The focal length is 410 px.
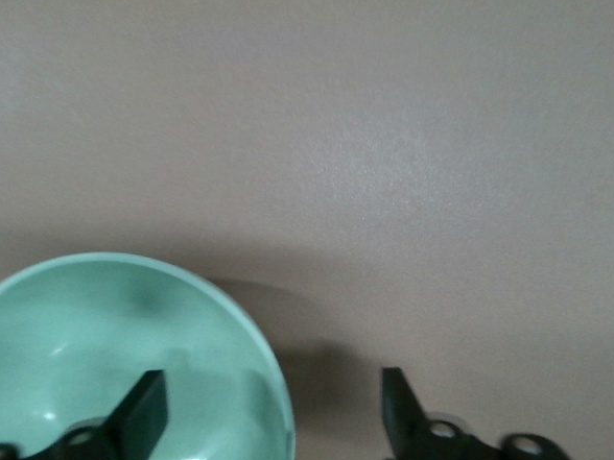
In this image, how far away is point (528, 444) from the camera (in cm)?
9.9

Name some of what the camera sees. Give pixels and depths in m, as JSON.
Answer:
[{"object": "green bowl", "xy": [113, 368], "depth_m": 0.189}]

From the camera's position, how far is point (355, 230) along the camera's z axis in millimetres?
191

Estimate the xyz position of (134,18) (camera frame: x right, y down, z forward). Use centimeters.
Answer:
(-8.2, -10.0, 18.9)

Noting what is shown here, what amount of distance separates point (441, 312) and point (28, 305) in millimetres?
182

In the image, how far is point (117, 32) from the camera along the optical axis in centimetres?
18.9

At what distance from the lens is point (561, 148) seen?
0.623 feet

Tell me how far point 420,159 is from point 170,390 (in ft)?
0.527

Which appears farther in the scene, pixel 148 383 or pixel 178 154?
pixel 178 154

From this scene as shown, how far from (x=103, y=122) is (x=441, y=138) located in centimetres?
15.9

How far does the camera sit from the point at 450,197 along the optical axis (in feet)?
0.625

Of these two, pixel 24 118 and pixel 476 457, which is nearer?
pixel 476 457

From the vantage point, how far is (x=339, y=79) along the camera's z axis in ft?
0.621

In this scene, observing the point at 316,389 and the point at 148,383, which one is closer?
the point at 148,383

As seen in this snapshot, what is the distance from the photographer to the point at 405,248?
0.191 m

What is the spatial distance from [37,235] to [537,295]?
24.0 centimetres

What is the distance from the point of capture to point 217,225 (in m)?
0.191

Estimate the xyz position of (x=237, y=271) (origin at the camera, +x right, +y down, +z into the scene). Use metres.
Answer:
(-0.033, 0.020, 0.191)
